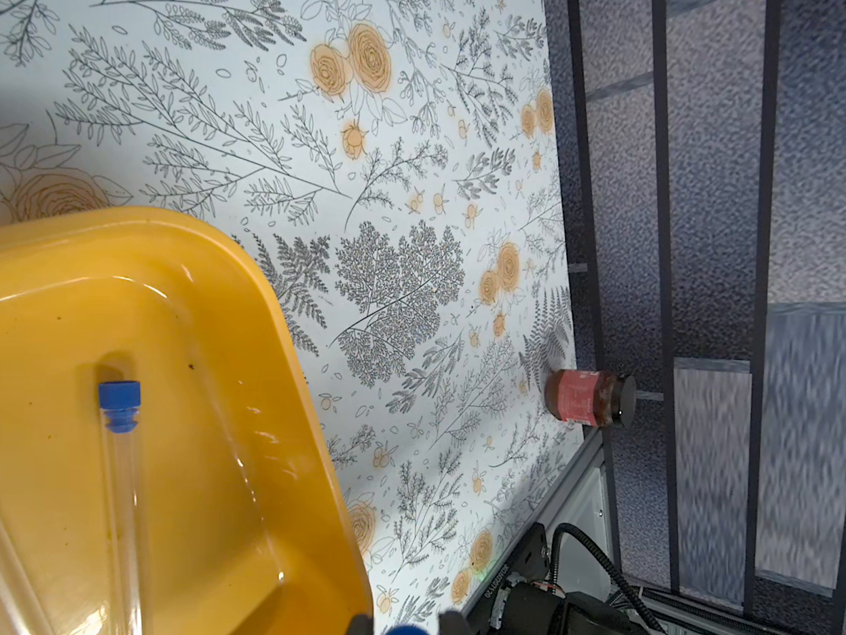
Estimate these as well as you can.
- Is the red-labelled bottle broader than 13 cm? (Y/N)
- N
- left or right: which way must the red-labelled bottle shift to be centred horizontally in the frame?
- left
